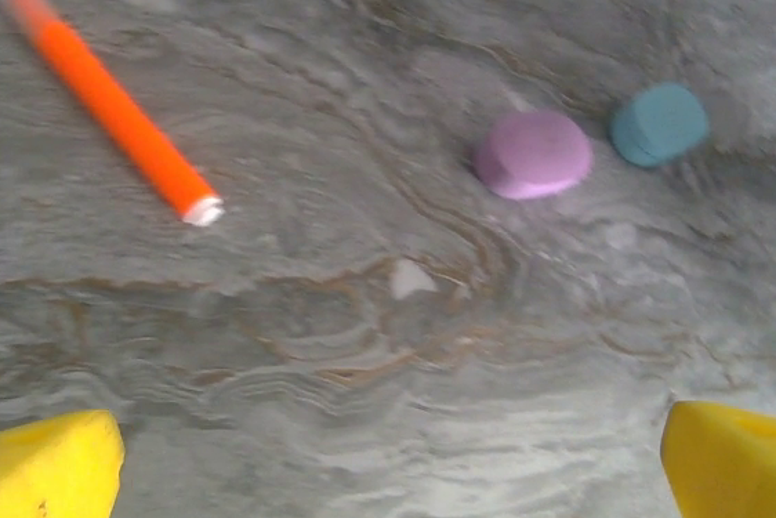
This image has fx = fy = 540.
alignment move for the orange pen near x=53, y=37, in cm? left by 13.3 centimeters / up by 5.0 centimeters
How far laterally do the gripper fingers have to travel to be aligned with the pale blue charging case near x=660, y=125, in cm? right by 15.5 centimeters
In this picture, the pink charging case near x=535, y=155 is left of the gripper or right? right
